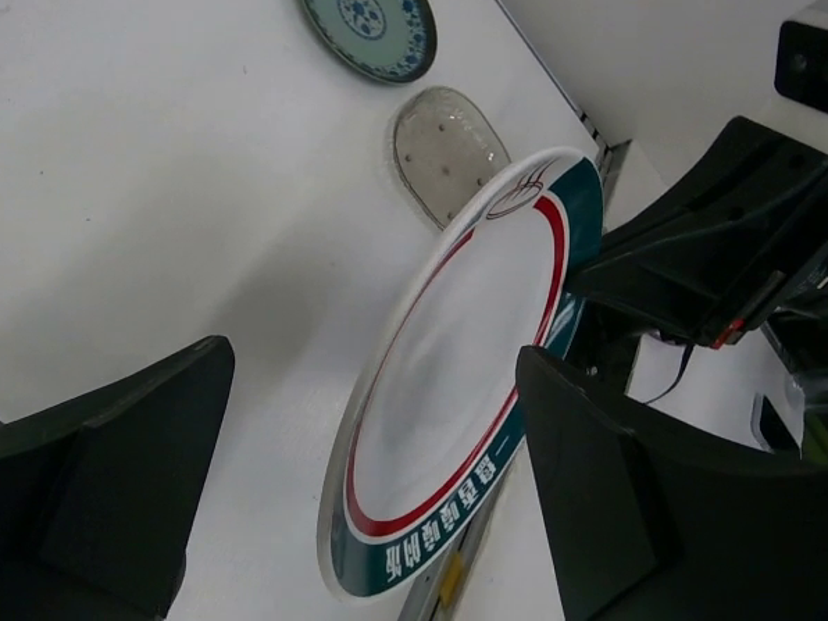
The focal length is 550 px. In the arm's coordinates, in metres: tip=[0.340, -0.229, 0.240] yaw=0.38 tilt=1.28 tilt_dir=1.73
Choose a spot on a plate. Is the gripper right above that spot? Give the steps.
Plate: pixel (431, 432)
Spot straight below the gripper: (160, 416)
Error right in the picture ≈ 0.059 m
Error up in the picture ≈ -0.015 m
Picture right, in the arm's axes = (cos(yaw), sin(yaw)) = (cos(0.38), sin(0.38)) = (0.929, 0.371)
Picture up, in the arm's axes = (-sin(yaw), cos(yaw)) = (-0.371, 0.929)
Move = error right * picture right + error up * picture up = 0.059 * (0.929, 0.371) + (-0.015) * (-0.371, 0.929) = (0.060, 0.008) m
Goal = tip + move = (0.340, -0.229) + (0.060, 0.008) = (0.400, -0.221) m
Distance to move = sqrt(0.060^2 + 0.008^2) = 0.061 m
Lined up (within 0.02 m)? 0.061 >= 0.02, so no
